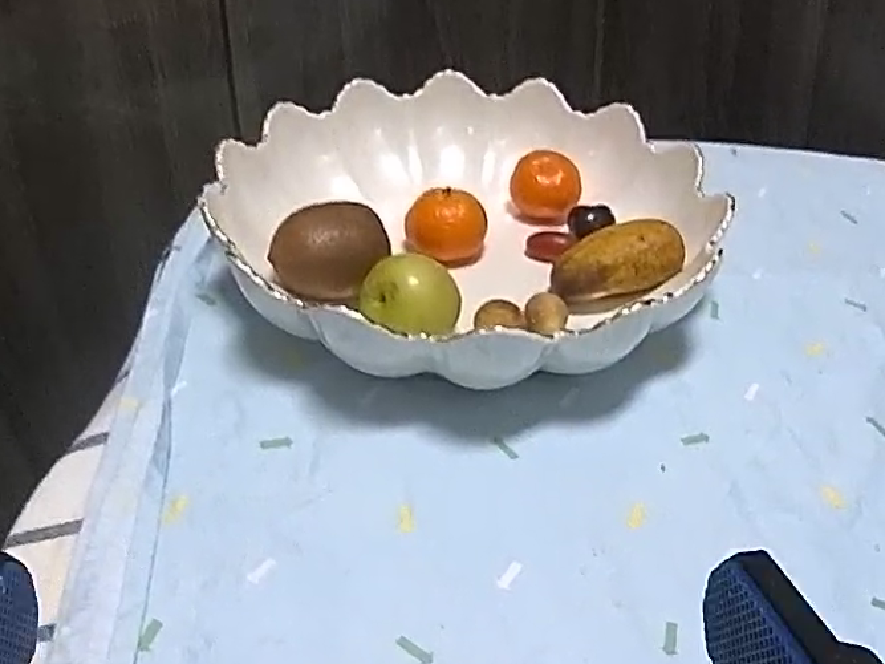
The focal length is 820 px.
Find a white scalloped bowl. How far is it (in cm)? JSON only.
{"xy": [376, 150], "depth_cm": 53.2}
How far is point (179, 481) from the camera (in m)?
0.35
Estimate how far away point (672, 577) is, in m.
0.30
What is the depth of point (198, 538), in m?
0.32
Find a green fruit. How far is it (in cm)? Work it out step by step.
Location: (405, 294)
Opposite edges: (360, 291), (461, 296)
Apparent span = sqrt((461 - 360)^2 + (296 - 291)^2) = 101 px
Actual span ≈ 4.8 cm
Depth = focal length * actual span / apparent span = 820 * 4.8 / 101 = 39.0 cm
